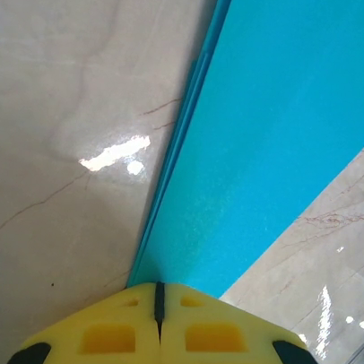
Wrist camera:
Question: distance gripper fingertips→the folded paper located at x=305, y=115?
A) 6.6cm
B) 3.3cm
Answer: A

